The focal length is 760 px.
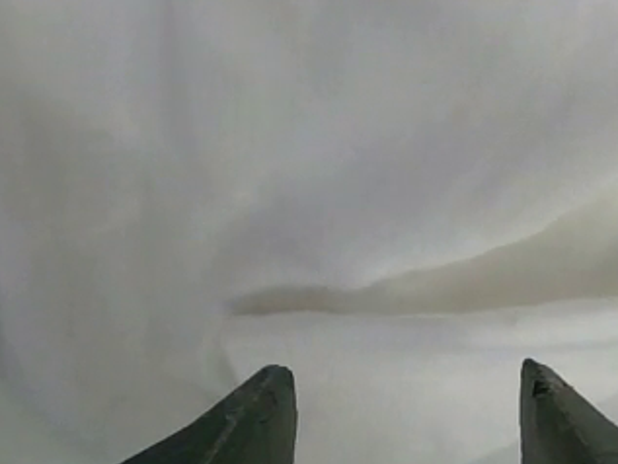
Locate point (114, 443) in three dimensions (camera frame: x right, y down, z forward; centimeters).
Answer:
(-5.7, 6.3, 23.0)

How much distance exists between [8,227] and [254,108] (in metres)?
0.072

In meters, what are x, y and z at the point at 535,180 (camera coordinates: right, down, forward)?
(0.056, -0.013, 0.186)

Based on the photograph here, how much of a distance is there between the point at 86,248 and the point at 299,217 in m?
0.056

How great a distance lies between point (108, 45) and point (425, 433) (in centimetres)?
13.4

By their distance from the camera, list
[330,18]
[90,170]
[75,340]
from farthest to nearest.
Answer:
[75,340] → [90,170] → [330,18]

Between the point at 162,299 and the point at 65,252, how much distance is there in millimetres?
27

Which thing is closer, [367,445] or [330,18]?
[330,18]

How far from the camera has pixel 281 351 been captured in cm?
21.2

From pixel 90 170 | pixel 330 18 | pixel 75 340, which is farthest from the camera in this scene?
pixel 75 340

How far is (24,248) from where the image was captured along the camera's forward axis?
0.674ft

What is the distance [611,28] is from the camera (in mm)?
170

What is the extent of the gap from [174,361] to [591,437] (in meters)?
0.141

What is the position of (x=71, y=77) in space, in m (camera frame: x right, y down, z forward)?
(-0.054, -0.035, 0.186)

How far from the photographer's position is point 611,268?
0.635 ft

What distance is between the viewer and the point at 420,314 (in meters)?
0.204

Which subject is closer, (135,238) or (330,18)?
(330,18)

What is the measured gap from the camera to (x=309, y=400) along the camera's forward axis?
0.218 m

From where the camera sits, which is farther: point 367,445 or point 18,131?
point 367,445

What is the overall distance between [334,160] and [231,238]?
3.4cm

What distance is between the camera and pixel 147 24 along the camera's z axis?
0.589ft

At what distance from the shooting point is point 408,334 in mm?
207

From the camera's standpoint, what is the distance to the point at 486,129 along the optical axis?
0.182m
